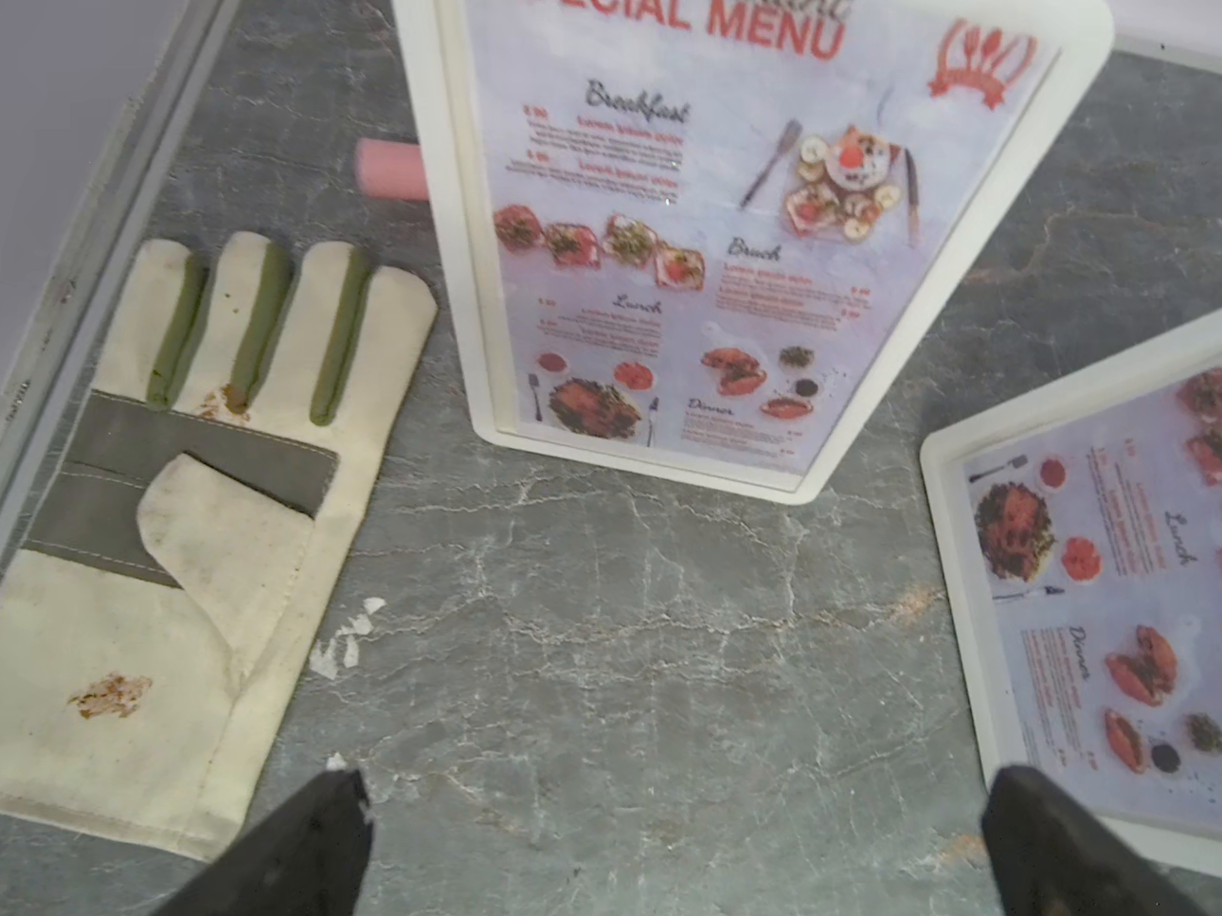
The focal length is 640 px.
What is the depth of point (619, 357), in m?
0.252
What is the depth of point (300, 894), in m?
0.081
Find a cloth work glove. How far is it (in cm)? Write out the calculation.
Pixel: (188, 525)
Edge pixels: (50, 485), (325, 606)
Size in the image = √((325 - 50)² + (606 - 485)²) = 300 px
Real size ≈ 13.6 cm
Depth = focal length · real size / size in the image = 640 · 13.6 / 300 = 29.0 cm
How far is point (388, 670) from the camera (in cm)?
28.6
